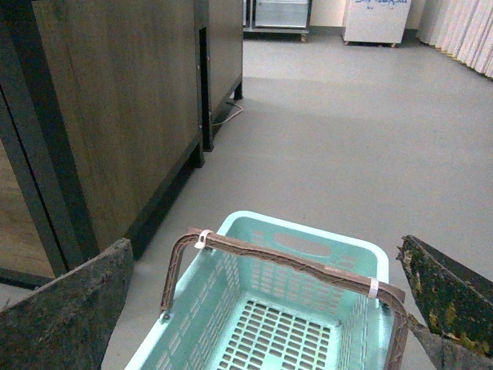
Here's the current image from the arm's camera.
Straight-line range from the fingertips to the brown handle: 30 cm.
